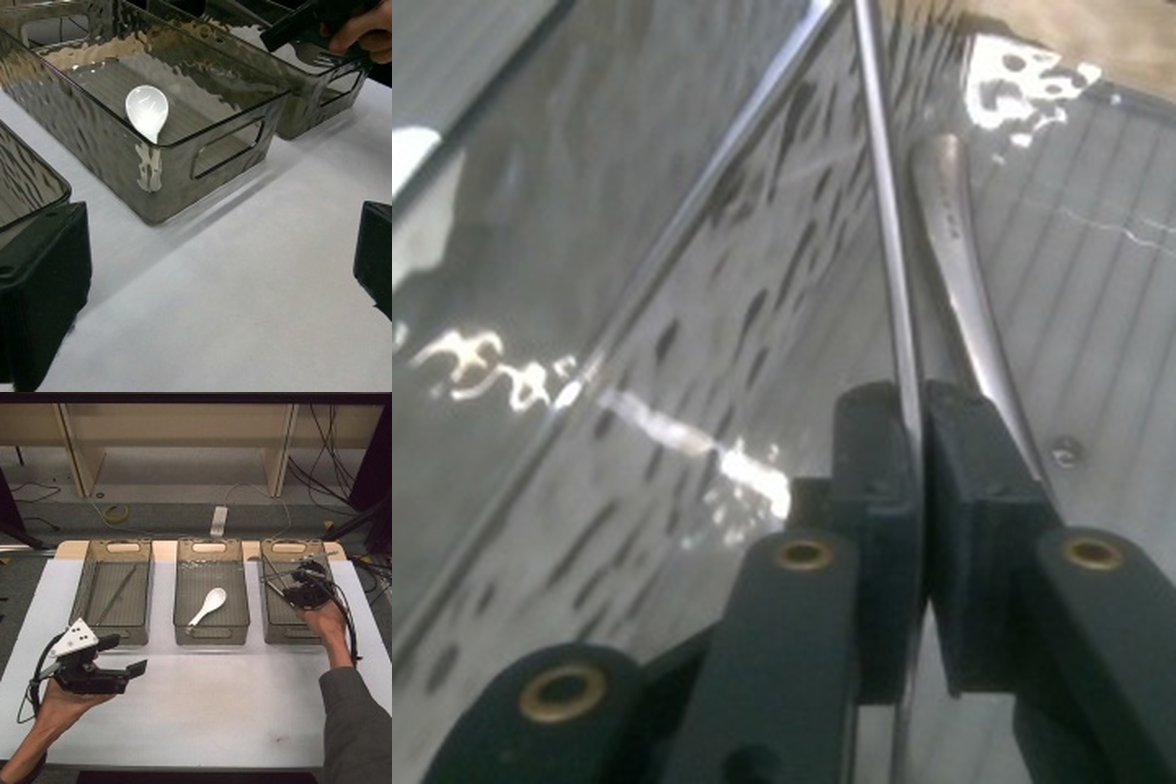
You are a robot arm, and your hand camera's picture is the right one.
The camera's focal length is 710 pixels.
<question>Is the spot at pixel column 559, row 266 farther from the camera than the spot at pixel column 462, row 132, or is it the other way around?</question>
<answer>the spot at pixel column 559, row 266</answer>
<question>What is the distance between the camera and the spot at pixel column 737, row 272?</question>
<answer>roughly 0.13 m</answer>
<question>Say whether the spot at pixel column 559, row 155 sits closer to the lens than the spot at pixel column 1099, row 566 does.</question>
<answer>nope</answer>
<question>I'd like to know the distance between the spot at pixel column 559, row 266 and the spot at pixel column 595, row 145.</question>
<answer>roughly 0.03 m</answer>
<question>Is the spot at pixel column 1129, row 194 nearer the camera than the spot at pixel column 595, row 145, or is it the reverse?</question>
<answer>the spot at pixel column 595, row 145</answer>
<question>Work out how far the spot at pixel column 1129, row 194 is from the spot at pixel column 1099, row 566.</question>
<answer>roughly 0.17 m</answer>
